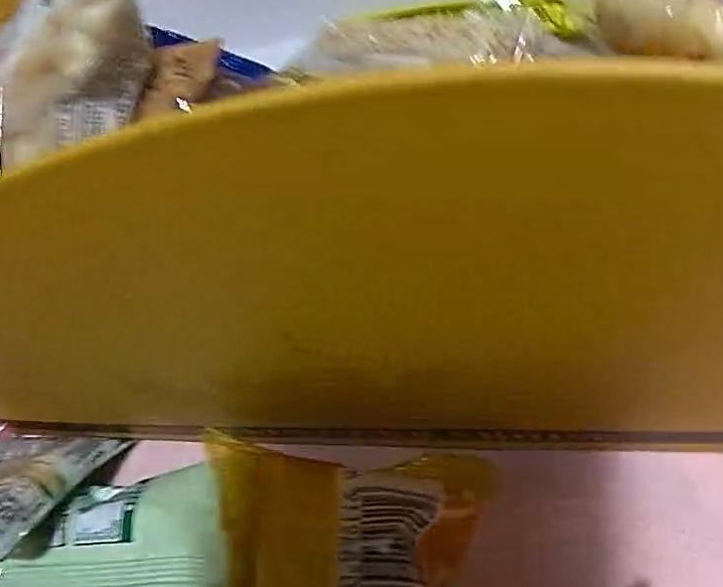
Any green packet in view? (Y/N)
Y
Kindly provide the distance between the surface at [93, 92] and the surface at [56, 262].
Around 2.8 in
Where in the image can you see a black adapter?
The camera can't see the black adapter from here.
